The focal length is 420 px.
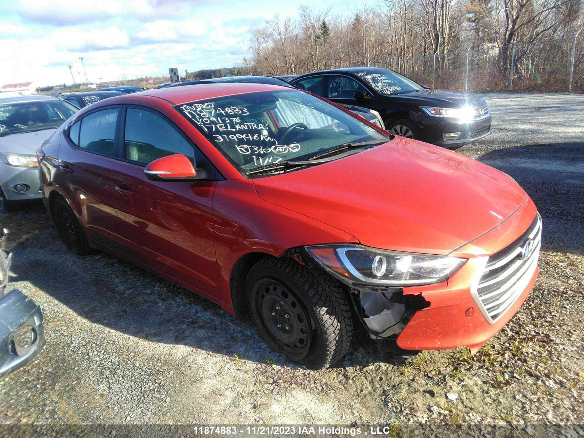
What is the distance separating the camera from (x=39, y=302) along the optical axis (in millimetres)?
3727

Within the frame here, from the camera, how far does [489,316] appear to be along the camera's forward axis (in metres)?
2.18

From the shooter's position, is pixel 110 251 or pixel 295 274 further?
pixel 110 251

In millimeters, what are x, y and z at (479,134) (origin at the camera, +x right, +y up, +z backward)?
(3317, 1492, -7375)

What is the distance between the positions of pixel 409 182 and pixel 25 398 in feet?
8.90

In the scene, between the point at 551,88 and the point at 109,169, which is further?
the point at 551,88

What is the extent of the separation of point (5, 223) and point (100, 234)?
10.1 feet

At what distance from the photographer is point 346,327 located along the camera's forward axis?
2.32 meters

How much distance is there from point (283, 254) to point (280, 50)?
43861 mm

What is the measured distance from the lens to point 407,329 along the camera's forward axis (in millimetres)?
2125

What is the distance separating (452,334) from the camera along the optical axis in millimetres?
2133

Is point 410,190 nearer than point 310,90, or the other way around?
point 410,190

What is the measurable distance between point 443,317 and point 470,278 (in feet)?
0.77

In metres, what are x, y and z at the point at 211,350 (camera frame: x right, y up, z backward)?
(-0.55, -0.90, -2.87)

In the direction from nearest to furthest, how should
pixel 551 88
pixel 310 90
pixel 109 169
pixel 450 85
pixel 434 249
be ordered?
pixel 434 249 → pixel 109 169 → pixel 310 90 → pixel 551 88 → pixel 450 85

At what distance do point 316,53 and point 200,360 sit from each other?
41602 mm

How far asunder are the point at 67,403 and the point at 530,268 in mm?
2899

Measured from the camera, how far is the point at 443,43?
26.6 m

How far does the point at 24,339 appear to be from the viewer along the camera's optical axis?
280 centimetres

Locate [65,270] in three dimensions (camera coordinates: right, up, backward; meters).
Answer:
(-2.35, -0.53, -4.34)

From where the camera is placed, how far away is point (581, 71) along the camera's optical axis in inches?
642

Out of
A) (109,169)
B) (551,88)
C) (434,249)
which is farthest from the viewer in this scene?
(551,88)

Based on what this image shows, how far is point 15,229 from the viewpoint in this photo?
5.75 meters
